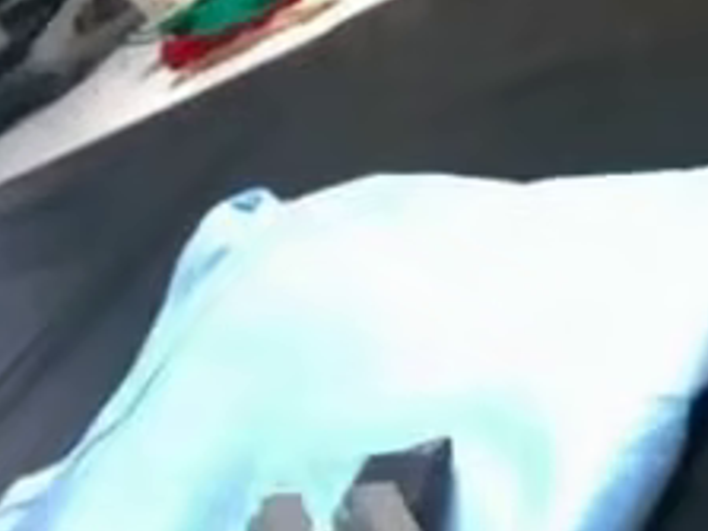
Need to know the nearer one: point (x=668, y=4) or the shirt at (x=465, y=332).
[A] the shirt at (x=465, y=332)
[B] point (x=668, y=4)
A
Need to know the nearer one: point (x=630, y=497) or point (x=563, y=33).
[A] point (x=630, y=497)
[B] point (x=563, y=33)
A
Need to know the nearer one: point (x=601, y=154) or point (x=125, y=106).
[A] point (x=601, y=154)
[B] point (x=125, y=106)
A
